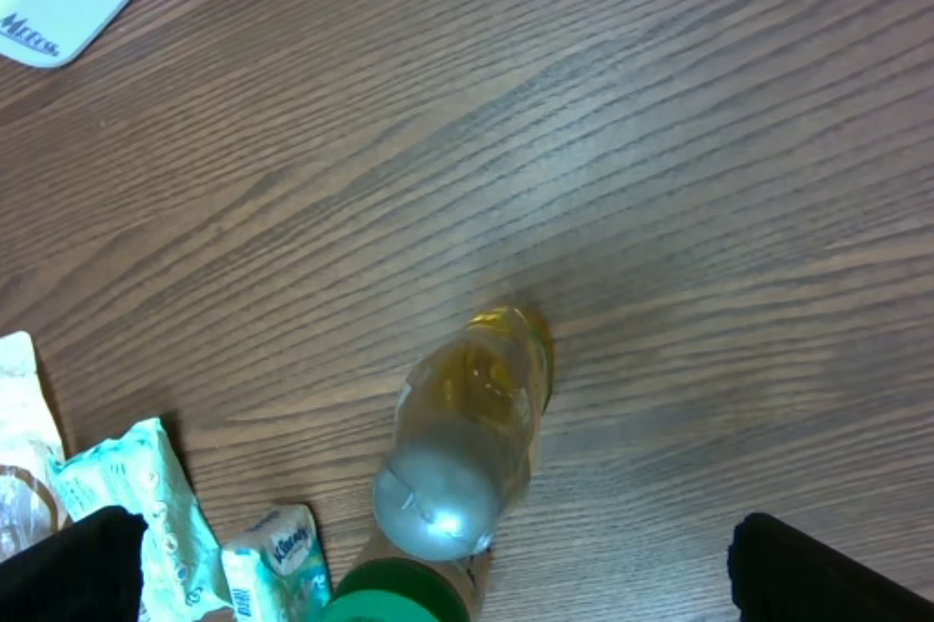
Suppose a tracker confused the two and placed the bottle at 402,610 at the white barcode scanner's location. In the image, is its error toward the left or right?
left
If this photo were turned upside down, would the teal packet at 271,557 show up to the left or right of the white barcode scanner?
left
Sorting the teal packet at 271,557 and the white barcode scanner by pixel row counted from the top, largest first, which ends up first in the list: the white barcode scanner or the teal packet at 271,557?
the teal packet
